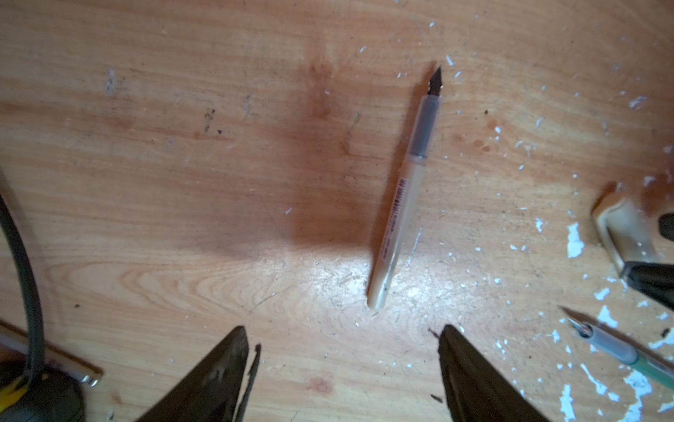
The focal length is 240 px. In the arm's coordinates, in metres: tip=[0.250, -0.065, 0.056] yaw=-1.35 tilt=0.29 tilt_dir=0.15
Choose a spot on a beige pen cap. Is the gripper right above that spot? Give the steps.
Beige pen cap: pixel (616, 216)
Spot straight below the gripper: (338, 279)
Offset right in the image ≈ 0.154 m
Offset up in the image ≈ 0.037 m
Image right, in the arm's axes = (cos(yaw), sin(yaw)) = (cos(-1.35), sin(-1.35)) = (0.219, -0.976)
Image up, in the arm's axes = (-sin(yaw), cos(yaw)) = (0.976, 0.219)
Move = offset right · image right + offset up · image up = 0.154 · (0.219, -0.976) + 0.037 · (0.976, 0.219) = (0.070, -0.142) m
New position = tip + move = (0.250, -0.065) + (0.070, -0.142) = (0.320, -0.207) m
Distance to move = √(0.070² + (-0.142)²) = 0.158 m
Lined up (within 0.02 m)? 0.158 ≥ 0.02, so no
